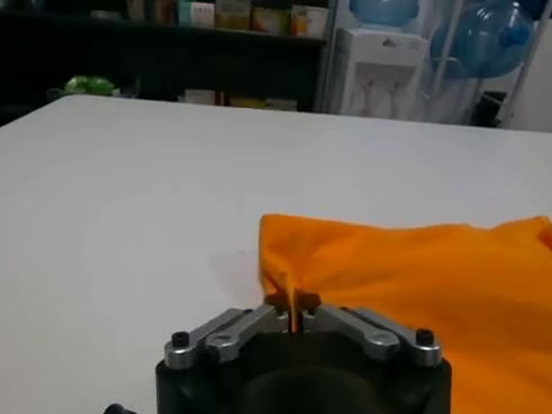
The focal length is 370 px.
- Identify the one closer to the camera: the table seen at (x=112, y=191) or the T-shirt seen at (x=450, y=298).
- The T-shirt
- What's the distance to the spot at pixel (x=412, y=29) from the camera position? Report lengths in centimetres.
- Approx. 170 centimetres
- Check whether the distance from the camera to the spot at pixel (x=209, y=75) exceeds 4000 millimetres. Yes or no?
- No
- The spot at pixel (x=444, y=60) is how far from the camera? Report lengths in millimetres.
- Approx. 1479 millimetres
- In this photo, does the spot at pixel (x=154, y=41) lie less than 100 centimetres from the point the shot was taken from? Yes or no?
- No
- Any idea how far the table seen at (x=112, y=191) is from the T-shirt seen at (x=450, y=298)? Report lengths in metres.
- Approx. 0.30 metres
